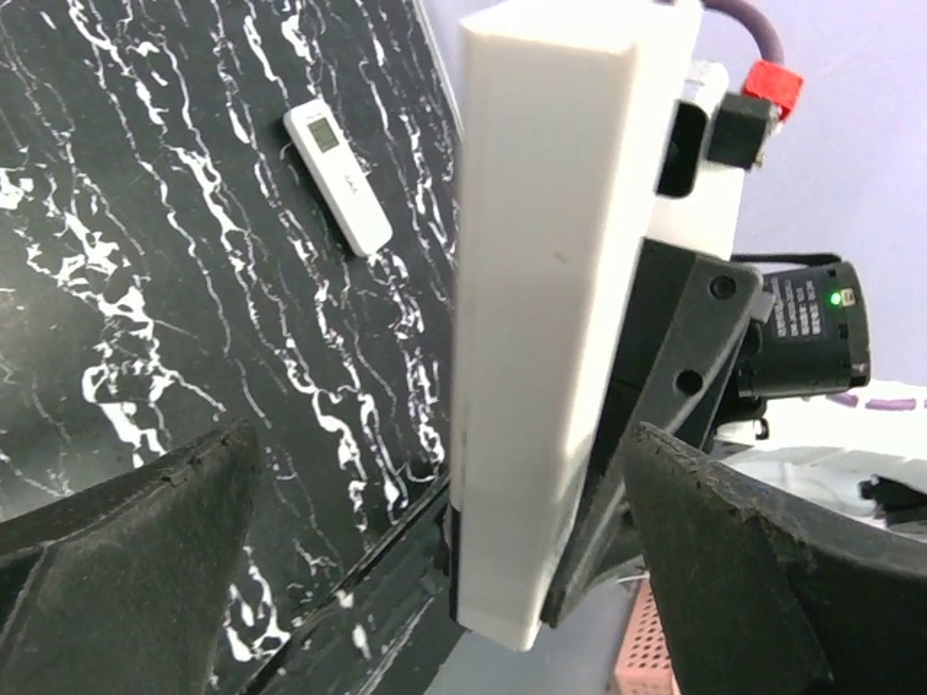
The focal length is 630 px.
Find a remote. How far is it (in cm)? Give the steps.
Location: (317, 136)
Edges: (301, 105), (379, 249)
Apparent size = √((379 - 301)² + (249 - 105)²) = 164 px
Physical size ≈ 13.2 cm
Distance = focal length · physical size / apparent size = 630 · 13.2 / 164 = 50.7 cm
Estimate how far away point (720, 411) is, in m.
0.31
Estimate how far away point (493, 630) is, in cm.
16.7
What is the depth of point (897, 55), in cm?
59.4
